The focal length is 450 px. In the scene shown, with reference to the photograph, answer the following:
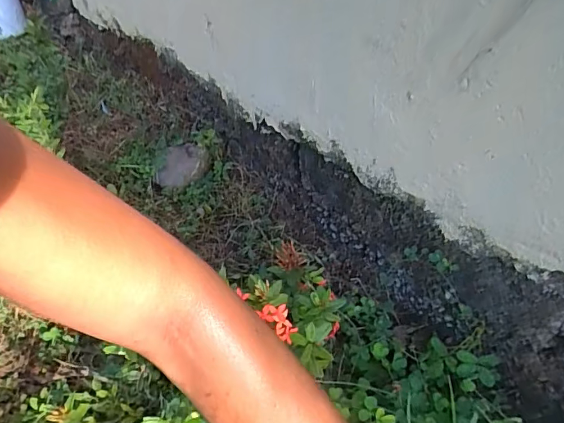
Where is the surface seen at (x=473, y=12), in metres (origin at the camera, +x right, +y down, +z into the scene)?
(0.163, -0.171, 0.388)

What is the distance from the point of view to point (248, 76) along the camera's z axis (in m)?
0.865

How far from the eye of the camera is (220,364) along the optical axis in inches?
9.50

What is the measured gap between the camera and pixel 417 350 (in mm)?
559

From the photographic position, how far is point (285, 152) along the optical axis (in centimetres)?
70.4

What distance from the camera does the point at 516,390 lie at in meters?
0.517

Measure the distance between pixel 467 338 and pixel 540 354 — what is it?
0.257 ft

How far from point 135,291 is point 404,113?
361 mm

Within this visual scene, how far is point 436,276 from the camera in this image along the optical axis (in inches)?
21.63

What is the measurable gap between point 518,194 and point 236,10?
42.3 cm

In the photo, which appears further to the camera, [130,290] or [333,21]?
[333,21]

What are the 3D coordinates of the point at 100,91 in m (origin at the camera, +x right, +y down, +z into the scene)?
(-0.431, -0.284, 1.048)

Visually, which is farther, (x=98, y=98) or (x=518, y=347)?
(x=98, y=98)

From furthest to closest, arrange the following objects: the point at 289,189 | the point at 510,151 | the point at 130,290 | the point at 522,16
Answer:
the point at 289,189
the point at 510,151
the point at 522,16
the point at 130,290

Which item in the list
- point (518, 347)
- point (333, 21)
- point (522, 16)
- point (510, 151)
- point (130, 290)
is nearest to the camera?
point (130, 290)

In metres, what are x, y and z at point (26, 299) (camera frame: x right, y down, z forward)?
(-0.106, 0.036, 0.182)

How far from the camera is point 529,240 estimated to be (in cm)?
41.5

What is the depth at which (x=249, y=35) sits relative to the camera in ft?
2.282

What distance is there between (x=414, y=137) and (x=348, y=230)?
0.707 ft

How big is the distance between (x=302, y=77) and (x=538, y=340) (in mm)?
589

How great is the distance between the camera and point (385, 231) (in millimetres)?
588

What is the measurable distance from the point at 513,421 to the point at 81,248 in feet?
1.455

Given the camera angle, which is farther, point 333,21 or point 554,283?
point 333,21
